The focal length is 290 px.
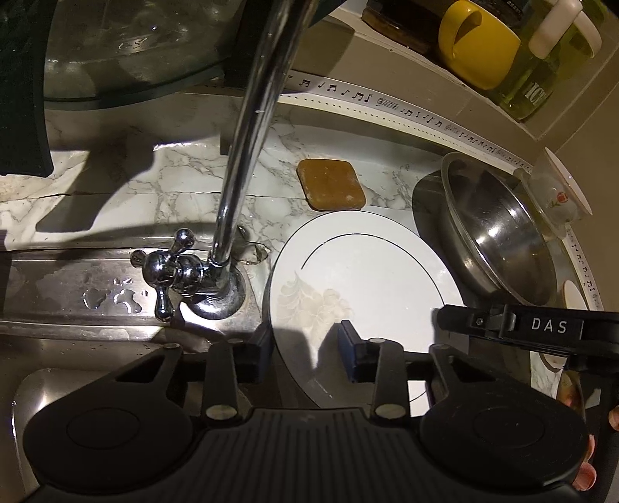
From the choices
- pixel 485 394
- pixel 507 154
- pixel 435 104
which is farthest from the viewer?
pixel 507 154

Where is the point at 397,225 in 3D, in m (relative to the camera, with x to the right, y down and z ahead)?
(0.073, -0.026, 0.221)

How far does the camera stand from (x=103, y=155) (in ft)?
0.58

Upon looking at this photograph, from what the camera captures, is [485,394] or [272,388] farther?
[272,388]

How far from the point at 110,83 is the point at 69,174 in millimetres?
77

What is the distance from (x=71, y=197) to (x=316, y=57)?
8.14 inches

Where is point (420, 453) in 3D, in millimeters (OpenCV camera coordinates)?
(23, 39, 45)

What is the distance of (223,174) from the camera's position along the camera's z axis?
20.9 centimetres

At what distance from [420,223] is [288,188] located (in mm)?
132

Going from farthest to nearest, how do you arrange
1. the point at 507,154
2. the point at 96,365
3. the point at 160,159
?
the point at 507,154 > the point at 160,159 > the point at 96,365

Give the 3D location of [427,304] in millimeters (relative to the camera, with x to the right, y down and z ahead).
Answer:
(90, 35, 201)

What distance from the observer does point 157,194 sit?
18.2cm

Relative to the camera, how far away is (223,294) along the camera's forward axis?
0.18 metres

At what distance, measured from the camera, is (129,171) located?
181 millimetres

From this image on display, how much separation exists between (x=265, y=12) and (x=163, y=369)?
0.536 ft

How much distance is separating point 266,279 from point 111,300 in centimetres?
10.5

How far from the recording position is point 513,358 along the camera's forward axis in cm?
22.7

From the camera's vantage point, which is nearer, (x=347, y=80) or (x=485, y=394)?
(x=485, y=394)

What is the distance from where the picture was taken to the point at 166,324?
0.17 meters

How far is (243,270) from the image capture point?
7.57 inches

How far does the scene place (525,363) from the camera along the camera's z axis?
23.0cm

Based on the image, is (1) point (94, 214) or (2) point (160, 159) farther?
(2) point (160, 159)

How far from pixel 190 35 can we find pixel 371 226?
0.18 meters
